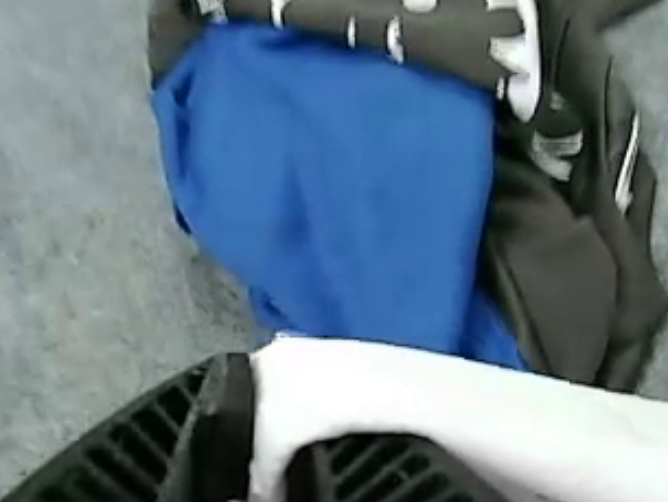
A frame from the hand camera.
Where along the depth axis is the surface at (294, 468), counting from the camera?
a. 581 mm
b. 265 mm
c. 121 mm
-> c
Is the surface at (231, 244) at less than 600 mm from the camera?
a. No
b. Yes
-> b
What's the extra depth of the surface at (145, 75) beyond the surface at (112, 454)?
a. 96 mm
b. 138 mm
c. 283 mm
d. 197 mm
-> c
What's the as-the-crow-flies distance from the surface at (53, 49) to the surface at (112, 454)?
a. 152 mm
b. 324 mm
-> b
Please estimate how far the surface at (145, 75) lies from the surface at (18, 97).
a. 53 mm
b. 86 mm
c. 139 mm
-> a
